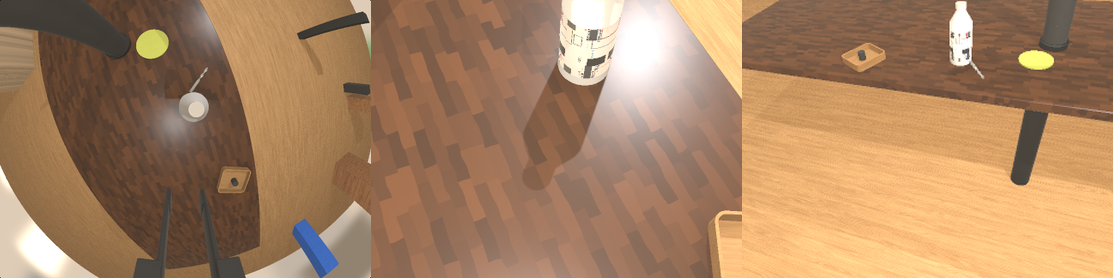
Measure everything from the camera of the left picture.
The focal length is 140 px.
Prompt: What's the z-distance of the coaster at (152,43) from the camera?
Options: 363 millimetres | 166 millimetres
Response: 363 millimetres

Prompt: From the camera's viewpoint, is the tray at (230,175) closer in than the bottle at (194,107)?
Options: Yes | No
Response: No

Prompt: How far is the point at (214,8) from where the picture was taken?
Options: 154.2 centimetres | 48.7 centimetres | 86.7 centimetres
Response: 86.7 centimetres

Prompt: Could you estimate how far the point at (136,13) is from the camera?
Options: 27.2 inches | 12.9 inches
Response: 12.9 inches

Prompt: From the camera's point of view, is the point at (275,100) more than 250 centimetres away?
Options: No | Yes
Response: No

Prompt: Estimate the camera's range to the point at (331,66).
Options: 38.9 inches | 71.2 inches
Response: 38.9 inches

